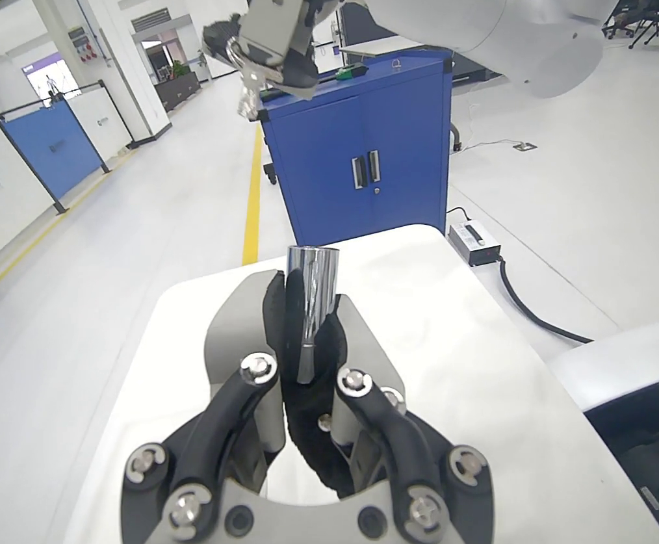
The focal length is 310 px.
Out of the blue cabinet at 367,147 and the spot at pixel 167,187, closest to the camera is the blue cabinet at 367,147.
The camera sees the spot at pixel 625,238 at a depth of 1.4 metres.
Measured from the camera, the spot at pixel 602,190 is 1.7 metres away.
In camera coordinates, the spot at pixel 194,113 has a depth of 6.2 metres.
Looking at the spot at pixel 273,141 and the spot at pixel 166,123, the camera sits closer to the spot at pixel 273,141.
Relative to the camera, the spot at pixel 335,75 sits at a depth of 1.2 metres.
